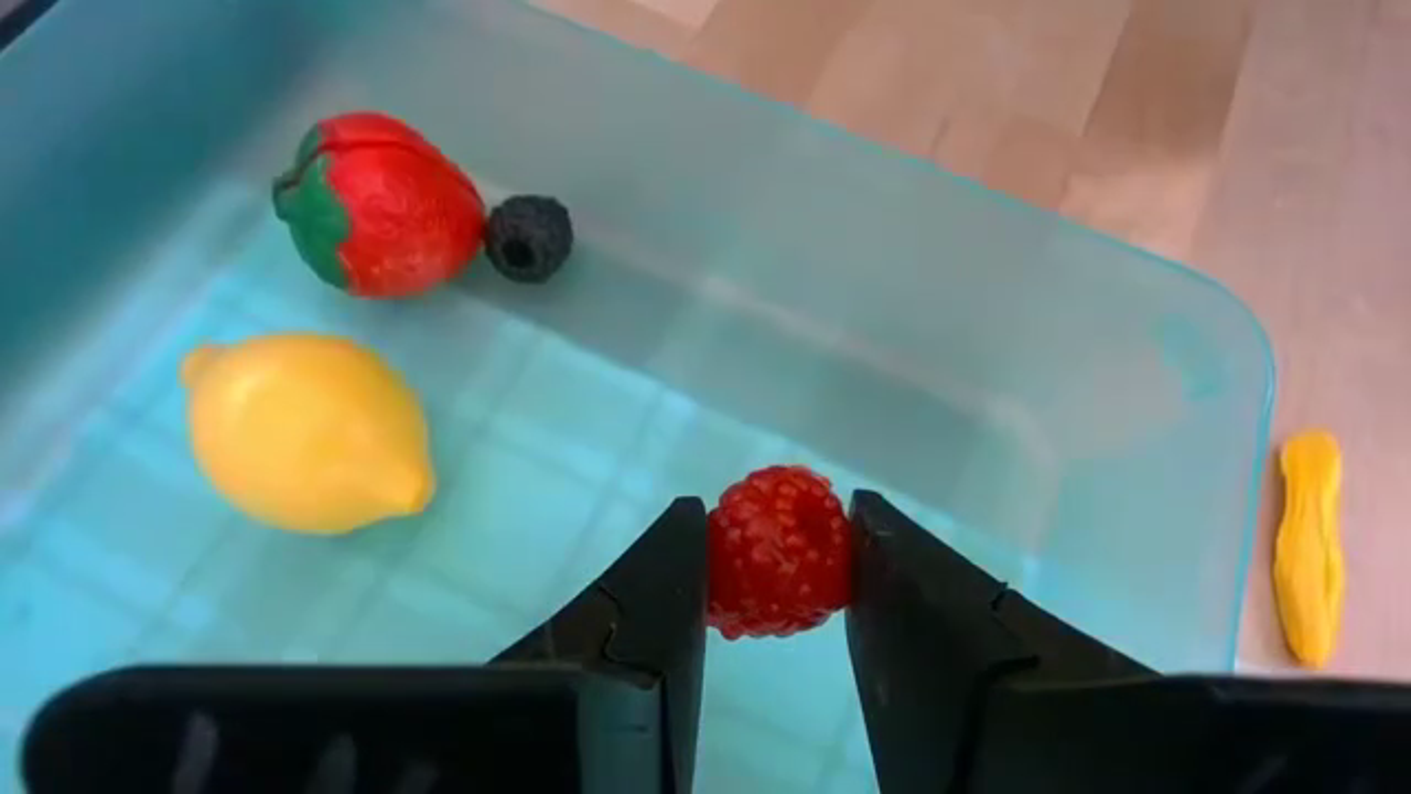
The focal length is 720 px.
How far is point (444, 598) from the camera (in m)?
0.17
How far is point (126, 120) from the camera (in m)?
0.16
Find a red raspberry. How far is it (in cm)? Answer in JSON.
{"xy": [777, 550], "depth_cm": 9.6}
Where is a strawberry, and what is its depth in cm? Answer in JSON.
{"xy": [380, 204], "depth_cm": 16.5}
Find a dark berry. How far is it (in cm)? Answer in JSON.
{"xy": [530, 234], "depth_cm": 18.9}
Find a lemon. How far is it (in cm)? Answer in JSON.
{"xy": [307, 431], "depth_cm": 14.5}
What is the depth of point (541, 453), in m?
0.19
